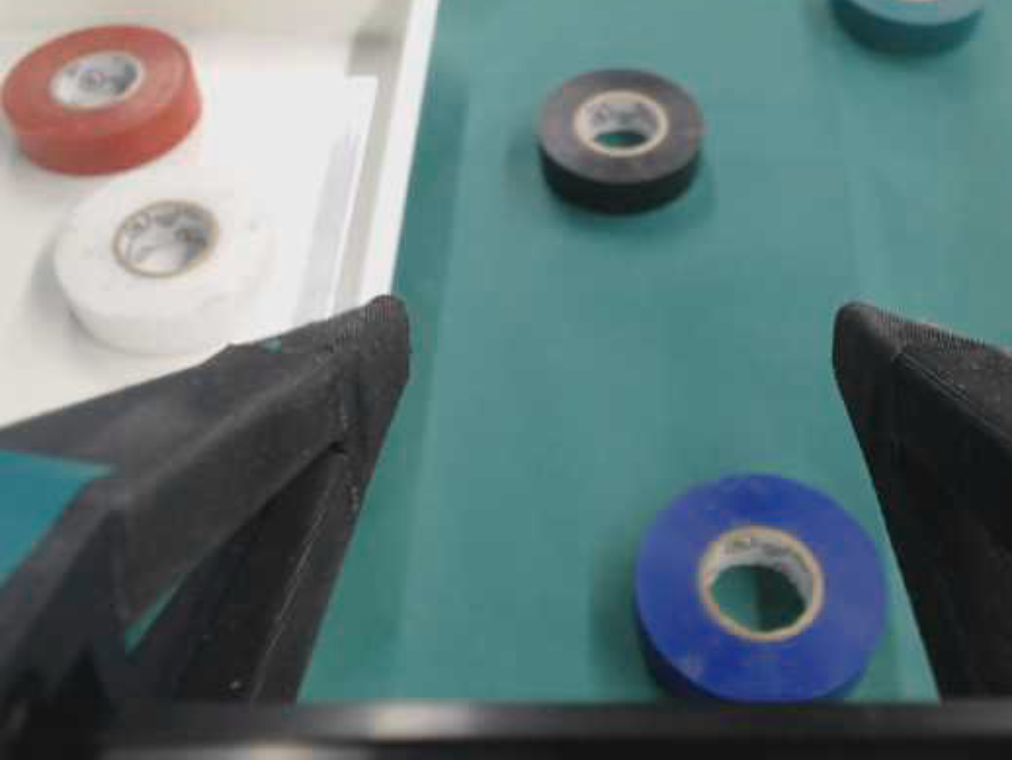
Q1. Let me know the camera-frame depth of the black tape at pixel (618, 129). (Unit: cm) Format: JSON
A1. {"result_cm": 51.8}

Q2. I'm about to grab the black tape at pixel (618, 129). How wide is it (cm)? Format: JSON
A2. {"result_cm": 6.3}

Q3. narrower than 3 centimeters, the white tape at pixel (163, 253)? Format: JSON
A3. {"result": false}

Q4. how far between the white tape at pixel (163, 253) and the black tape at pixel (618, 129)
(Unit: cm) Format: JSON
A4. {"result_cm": 18.6}

